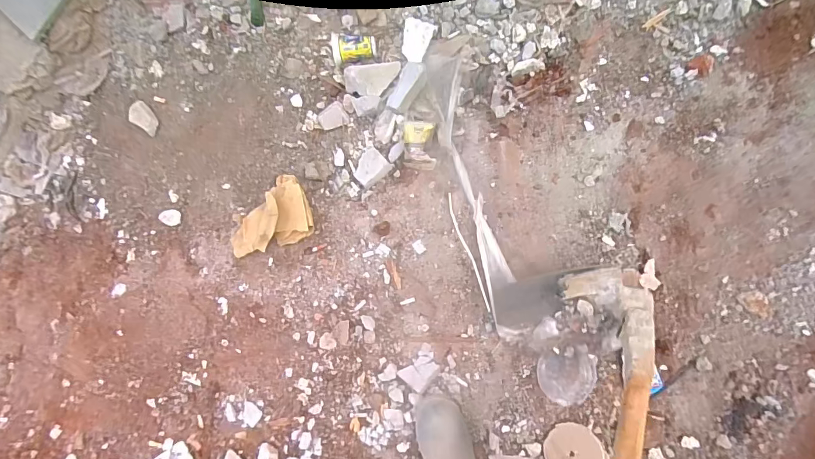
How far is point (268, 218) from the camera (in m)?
0.868
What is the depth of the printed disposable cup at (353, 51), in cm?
93.6
